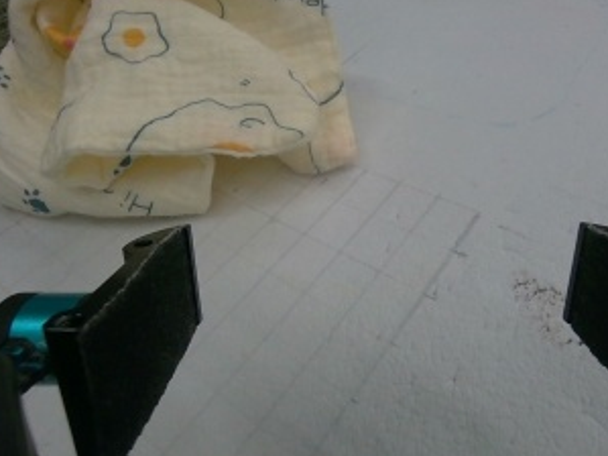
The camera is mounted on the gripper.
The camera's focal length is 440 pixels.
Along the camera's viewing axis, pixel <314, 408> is 14.2 cm out.
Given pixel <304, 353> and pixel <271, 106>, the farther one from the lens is pixel <271, 106>.
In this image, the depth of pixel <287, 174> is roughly 22.4 cm.
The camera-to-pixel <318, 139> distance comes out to 21.0 cm.
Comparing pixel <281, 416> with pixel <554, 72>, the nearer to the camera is pixel <281, 416>.
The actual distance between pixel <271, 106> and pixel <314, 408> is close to 12.4 cm.
